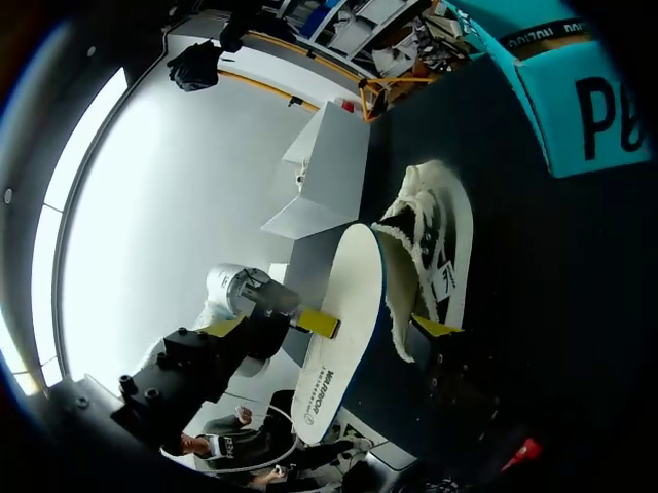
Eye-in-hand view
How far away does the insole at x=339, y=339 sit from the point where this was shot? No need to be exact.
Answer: About 19 centimetres.
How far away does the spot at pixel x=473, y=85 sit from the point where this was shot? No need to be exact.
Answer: About 24 centimetres.
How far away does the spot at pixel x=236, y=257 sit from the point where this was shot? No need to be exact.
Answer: About 148 centimetres.
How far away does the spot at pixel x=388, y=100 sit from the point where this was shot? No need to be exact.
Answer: About 173 centimetres.
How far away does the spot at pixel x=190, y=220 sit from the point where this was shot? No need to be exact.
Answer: About 131 centimetres.
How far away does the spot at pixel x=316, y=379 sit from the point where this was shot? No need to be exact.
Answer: About 19 centimetres.
